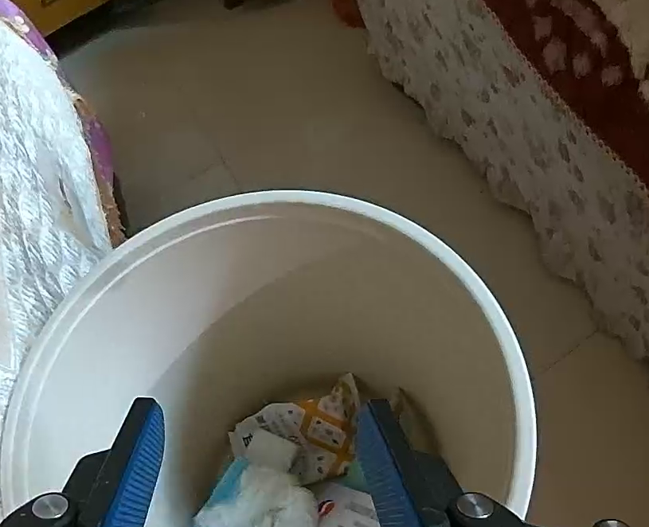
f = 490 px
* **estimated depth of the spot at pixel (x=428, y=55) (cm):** 65
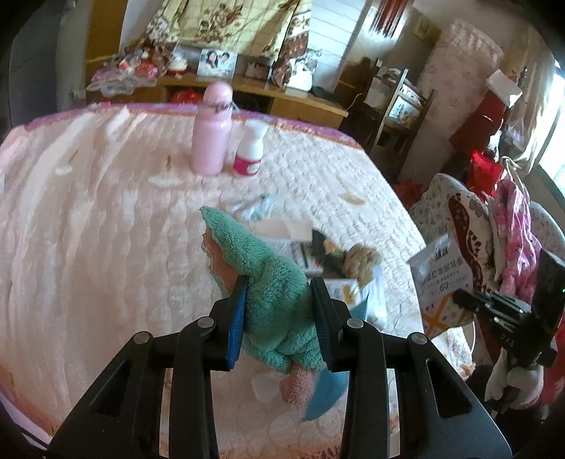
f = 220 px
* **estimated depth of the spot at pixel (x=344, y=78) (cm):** 138
